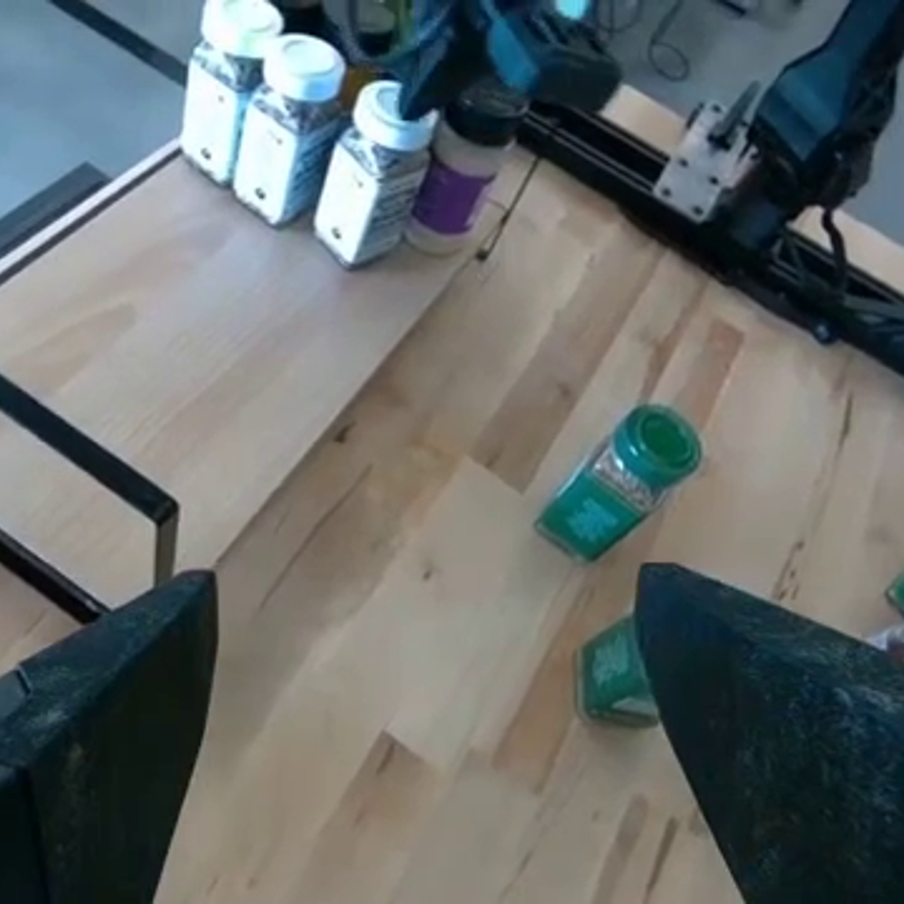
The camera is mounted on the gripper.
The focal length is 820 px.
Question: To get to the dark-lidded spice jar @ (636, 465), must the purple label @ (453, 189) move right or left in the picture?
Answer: right

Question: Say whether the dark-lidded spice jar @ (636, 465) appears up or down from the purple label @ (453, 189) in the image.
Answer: down

